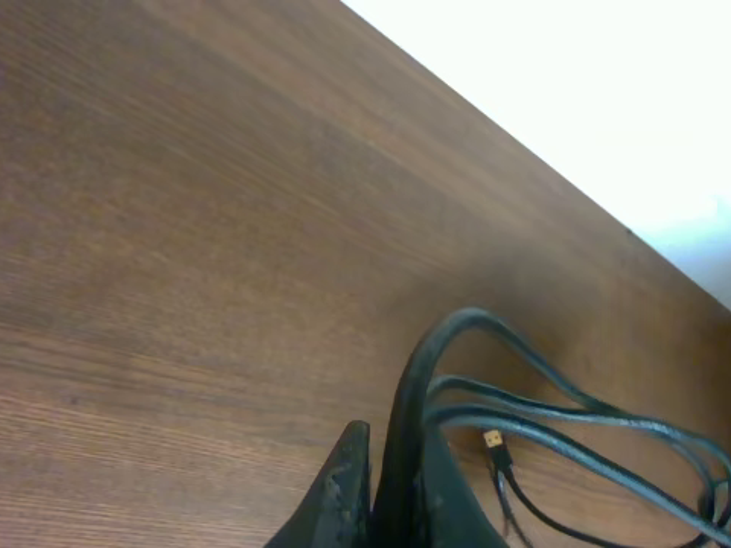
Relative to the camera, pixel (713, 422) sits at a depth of 31 inches.
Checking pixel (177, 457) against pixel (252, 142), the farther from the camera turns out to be pixel (252, 142).
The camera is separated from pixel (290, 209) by 16 inches.
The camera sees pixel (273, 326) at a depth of 15 inches.
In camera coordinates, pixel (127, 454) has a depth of 12 inches.
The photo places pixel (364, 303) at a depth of 17 inches.
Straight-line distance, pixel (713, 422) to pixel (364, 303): 28 inches.
